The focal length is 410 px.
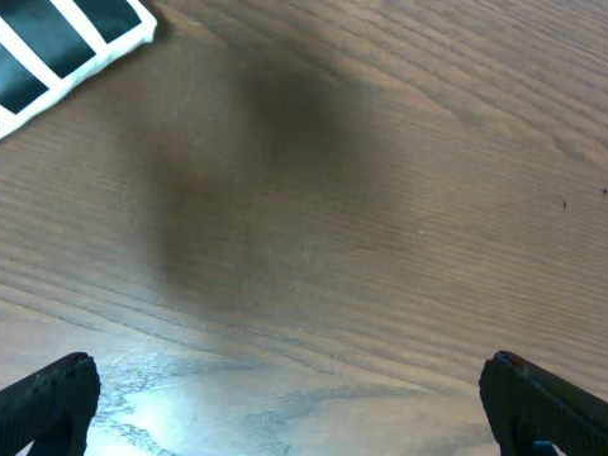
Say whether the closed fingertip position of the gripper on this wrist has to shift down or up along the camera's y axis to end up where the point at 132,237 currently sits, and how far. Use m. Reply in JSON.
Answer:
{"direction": "up", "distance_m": 0.029}

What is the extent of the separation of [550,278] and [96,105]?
0.316 metres

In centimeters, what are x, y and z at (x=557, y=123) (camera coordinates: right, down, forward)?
(18.8, -7.8, 30.8)

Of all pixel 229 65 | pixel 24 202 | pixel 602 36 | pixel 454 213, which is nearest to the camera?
pixel 24 202

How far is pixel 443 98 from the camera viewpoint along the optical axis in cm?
28.8

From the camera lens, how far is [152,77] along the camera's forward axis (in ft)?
0.794

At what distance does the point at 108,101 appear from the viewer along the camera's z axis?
0.234 meters

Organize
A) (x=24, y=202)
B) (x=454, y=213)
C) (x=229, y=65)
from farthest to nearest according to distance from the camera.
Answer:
(x=454, y=213), (x=229, y=65), (x=24, y=202)

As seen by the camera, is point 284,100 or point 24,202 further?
point 284,100

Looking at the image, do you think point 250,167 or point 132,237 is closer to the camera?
point 132,237

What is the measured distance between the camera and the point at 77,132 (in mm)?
228

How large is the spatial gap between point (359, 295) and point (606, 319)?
0.188m

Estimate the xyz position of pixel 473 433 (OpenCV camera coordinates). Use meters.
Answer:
(0.108, 0.132, 0.264)

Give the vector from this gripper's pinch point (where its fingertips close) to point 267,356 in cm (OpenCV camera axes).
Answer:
(-1.7, 4.1, 14.4)

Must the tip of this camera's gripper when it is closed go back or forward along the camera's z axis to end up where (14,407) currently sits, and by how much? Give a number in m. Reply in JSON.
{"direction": "back", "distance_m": 0.029}

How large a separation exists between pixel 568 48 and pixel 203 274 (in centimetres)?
31.9

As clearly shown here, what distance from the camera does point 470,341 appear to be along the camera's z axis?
27.1cm

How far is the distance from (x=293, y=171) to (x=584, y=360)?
242 millimetres

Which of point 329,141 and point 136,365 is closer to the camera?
point 136,365

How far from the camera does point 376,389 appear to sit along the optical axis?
0.828 ft

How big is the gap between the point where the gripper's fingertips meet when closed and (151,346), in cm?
15.6

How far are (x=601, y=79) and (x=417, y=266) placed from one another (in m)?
0.218

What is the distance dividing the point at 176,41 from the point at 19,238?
0.477 ft

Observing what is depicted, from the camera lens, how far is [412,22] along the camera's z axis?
28.9 centimetres

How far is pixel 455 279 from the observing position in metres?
0.273

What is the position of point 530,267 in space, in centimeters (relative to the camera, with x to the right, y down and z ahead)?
(15.6, 2.8, 28.8)

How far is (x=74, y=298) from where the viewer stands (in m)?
0.218
